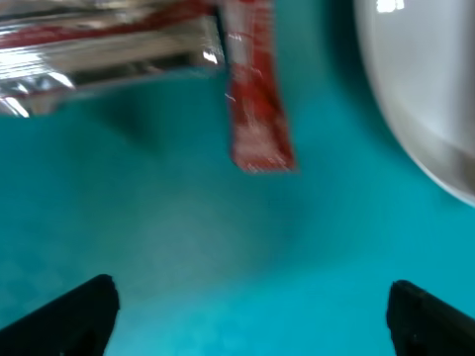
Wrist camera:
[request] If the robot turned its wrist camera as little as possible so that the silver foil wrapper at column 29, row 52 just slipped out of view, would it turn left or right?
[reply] right
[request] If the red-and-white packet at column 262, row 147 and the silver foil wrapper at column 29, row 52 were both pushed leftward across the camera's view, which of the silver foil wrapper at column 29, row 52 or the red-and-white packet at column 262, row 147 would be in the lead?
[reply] the silver foil wrapper
